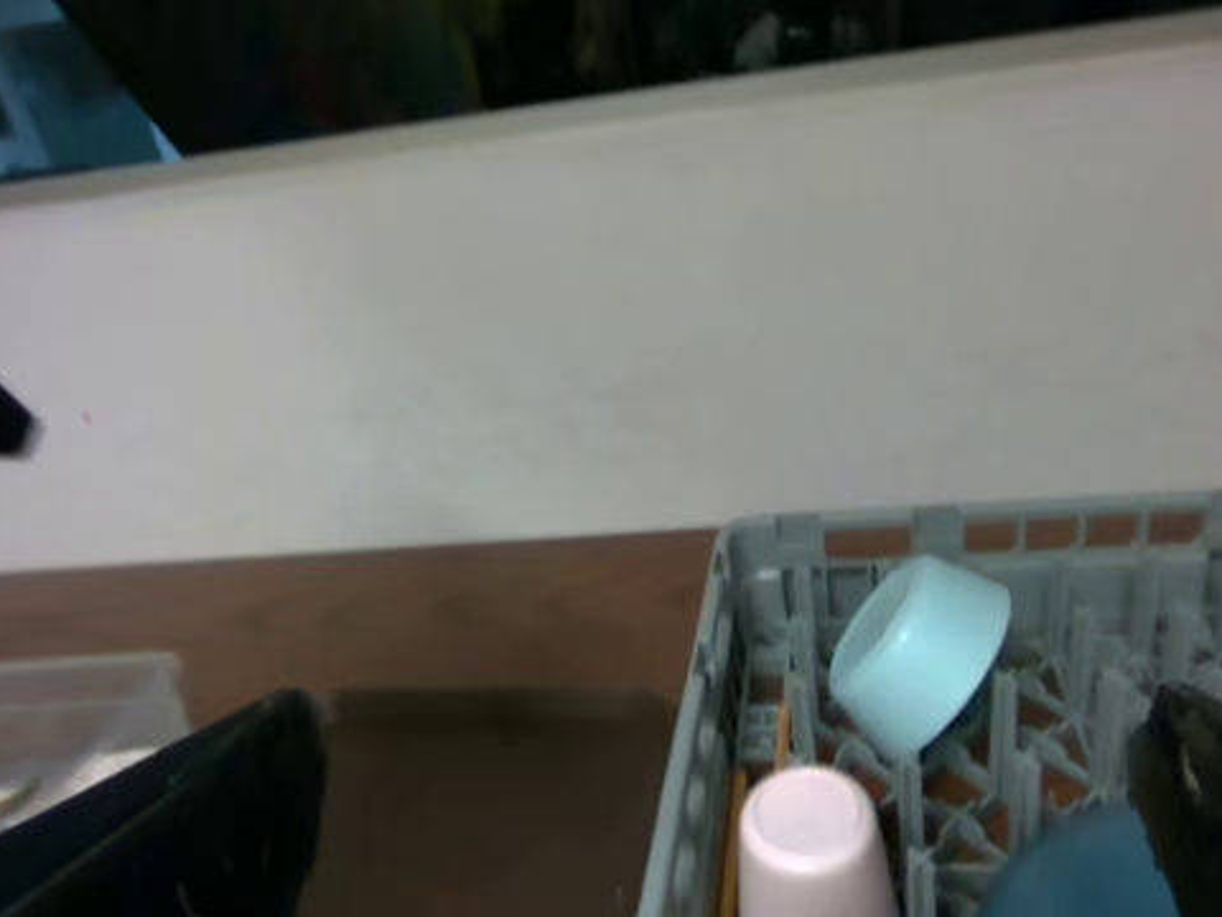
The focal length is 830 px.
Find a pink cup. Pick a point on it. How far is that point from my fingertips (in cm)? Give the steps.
Where the fingertips would meet: pixel (713, 758), depth ≈ 9.5 cm
Pink cup: pixel (810, 836), depth ≈ 33.3 cm
Forward = object depth − fingertip depth = 33.3 − 9.5 = 23.8 cm
Right of the fingertips ≈ 3.9 cm
Down from the fingertips ≈ 12.0 cm
Total distance = √(forward² + right² + down²) = √(23.8² + 3.9² + 12.0²) = 26.9 cm
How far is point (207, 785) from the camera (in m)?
0.074
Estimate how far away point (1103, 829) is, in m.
0.329
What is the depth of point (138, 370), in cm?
76.5
